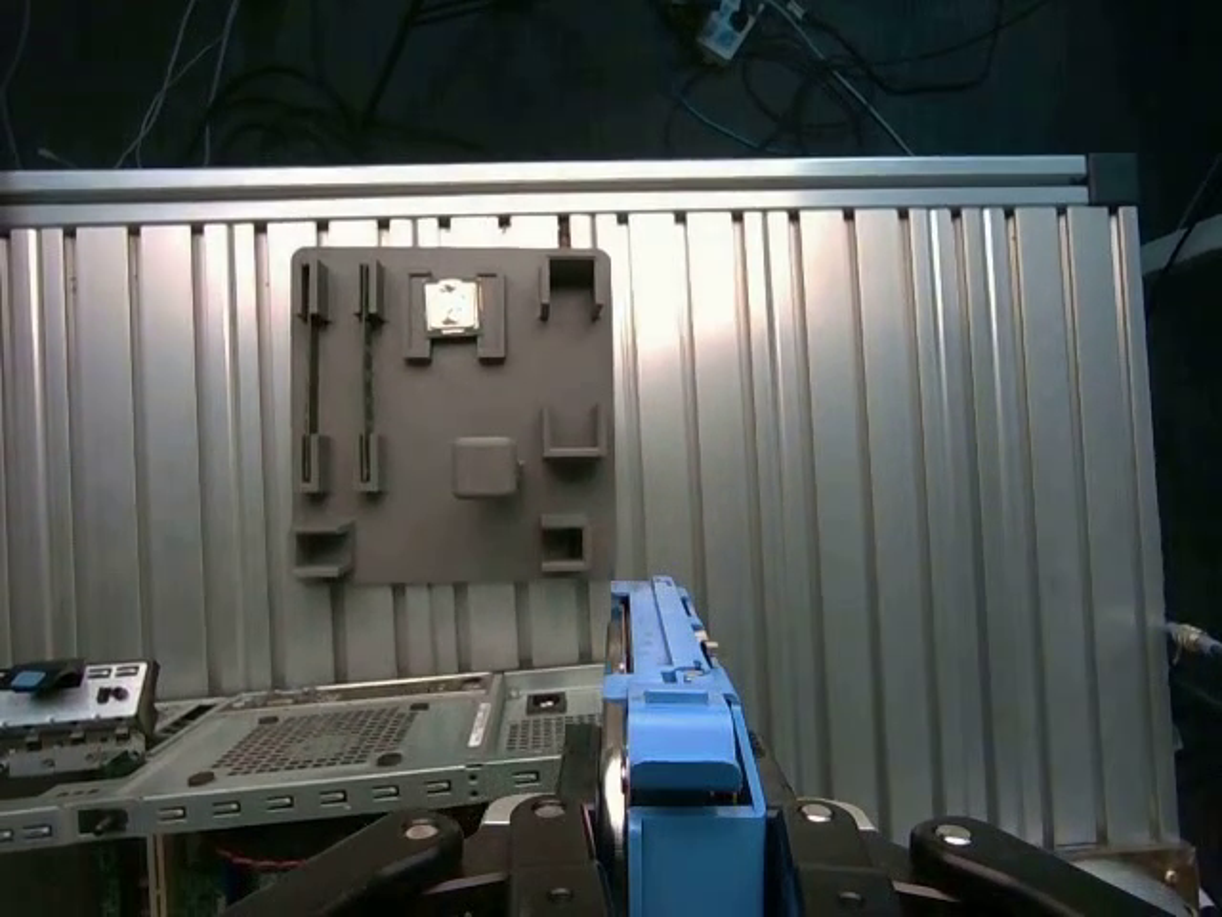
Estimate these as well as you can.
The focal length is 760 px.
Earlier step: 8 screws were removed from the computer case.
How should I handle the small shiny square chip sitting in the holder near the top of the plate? Hold it gently by its edges and avoid touching its contacts.
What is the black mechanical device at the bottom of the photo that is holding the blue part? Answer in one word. Gripper
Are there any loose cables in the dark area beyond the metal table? Yes, several loose cables are visible in the dark area beyond the table.
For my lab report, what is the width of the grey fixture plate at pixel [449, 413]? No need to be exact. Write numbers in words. Twenty centimetres
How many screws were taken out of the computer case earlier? 8 screws were taken out of the computer case.
